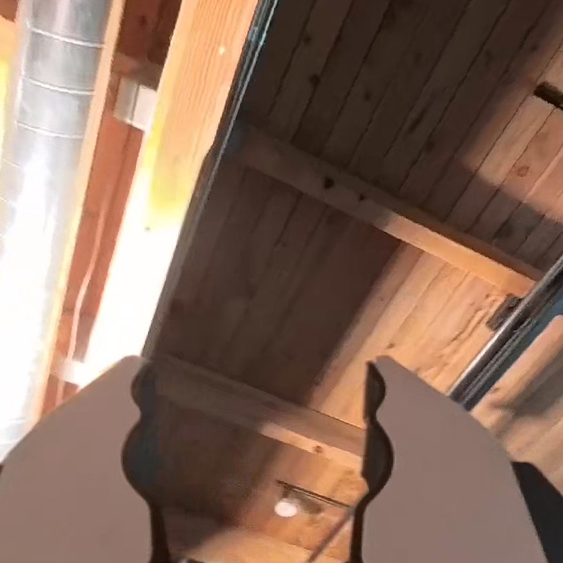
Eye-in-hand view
the surface at (355, 351) z distance from camera - 2.8 m.
the surface at (338, 552) distance from lens - 3.5 m.
camera range to the surface at (329, 420) - 3.0 m.
the surface at (248, 357) distance to camera - 2.9 m.
